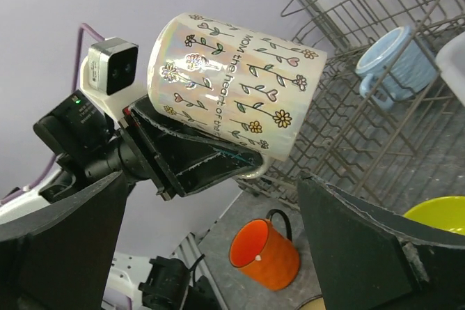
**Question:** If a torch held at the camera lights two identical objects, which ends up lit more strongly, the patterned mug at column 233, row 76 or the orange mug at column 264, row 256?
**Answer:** The patterned mug

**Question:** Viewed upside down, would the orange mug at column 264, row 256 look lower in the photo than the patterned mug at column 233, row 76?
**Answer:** No

